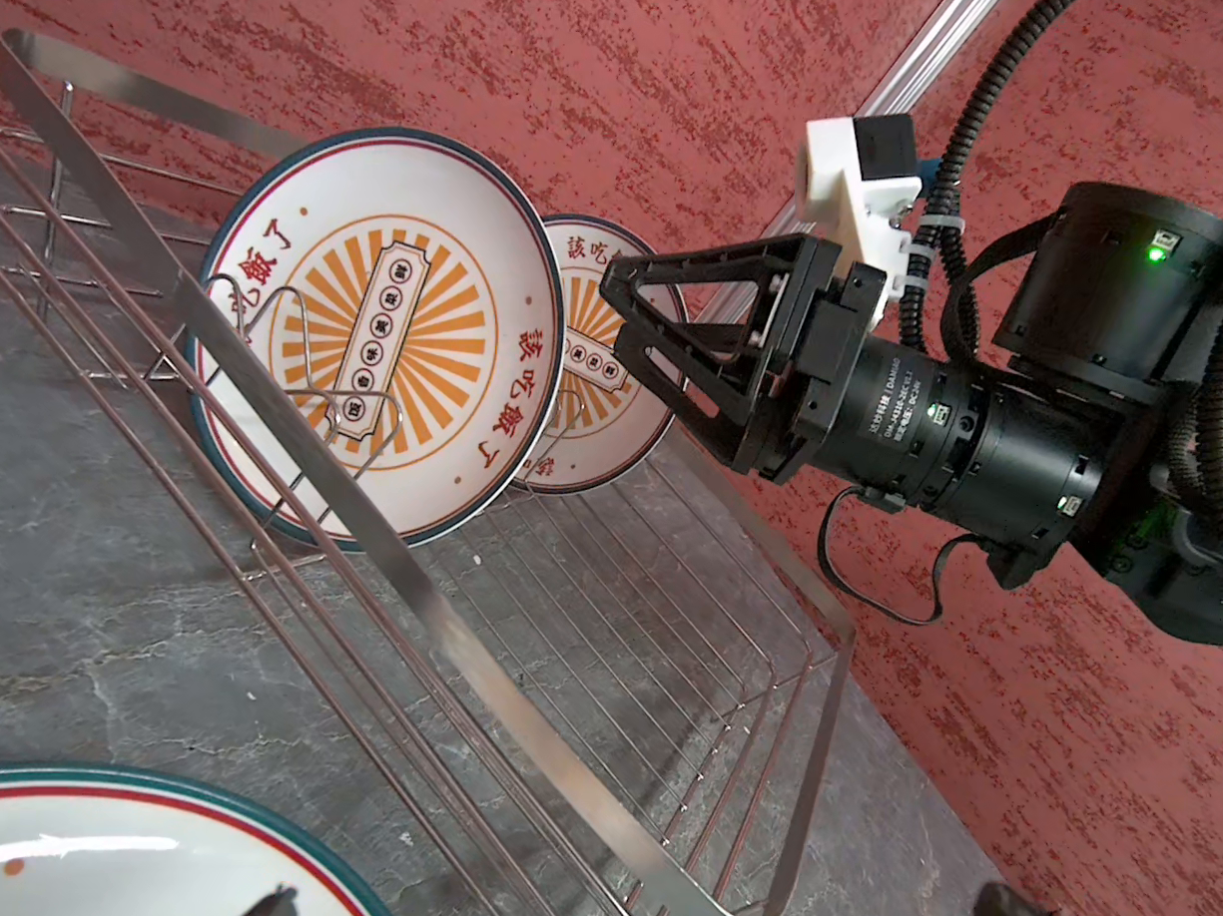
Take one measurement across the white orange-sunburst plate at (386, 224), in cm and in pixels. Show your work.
Physical span ≈ 17.5 cm
Edges: (296, 153), (527, 453)
Span in pixels = √((527 - 296)² + (453 - 153)²) = 379 px
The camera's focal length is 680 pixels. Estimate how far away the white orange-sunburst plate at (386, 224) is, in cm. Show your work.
Distance from the camera = focal length × physical span / span in pixels = 680 × 17.5 / 379 = 31.4 cm
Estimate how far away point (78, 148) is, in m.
0.230
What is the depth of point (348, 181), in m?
0.317
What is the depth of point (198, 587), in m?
0.280
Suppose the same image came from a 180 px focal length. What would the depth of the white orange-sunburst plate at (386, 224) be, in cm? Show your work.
Distance from the camera = focal length × physical span / span in pixels = 180 × 17.5 / 379 = 8.3 cm
